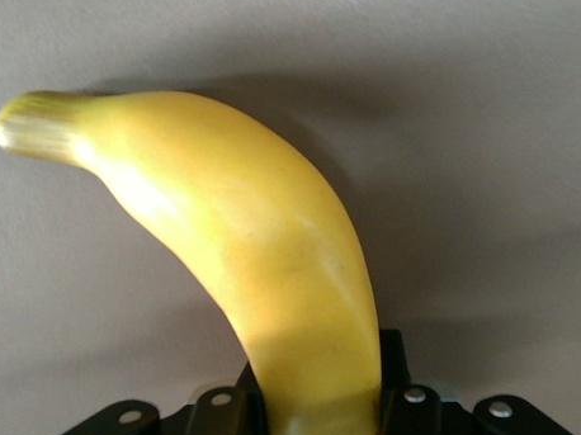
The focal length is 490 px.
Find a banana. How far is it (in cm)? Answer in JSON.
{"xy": [208, 179], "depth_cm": 10.7}
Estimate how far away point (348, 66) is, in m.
0.133
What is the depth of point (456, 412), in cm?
11.8
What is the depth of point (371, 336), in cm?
12.0
